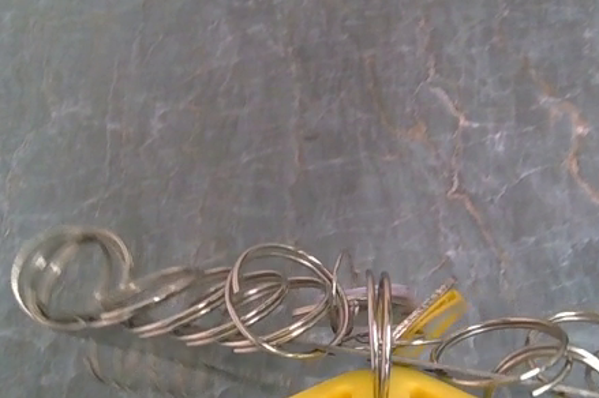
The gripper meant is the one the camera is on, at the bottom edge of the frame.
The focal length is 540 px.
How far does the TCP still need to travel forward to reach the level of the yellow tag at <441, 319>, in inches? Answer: 5.4 in
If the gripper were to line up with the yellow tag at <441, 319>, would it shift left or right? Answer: right
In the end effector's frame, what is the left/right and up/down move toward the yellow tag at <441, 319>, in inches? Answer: right 1.2 in and down 3.6 in
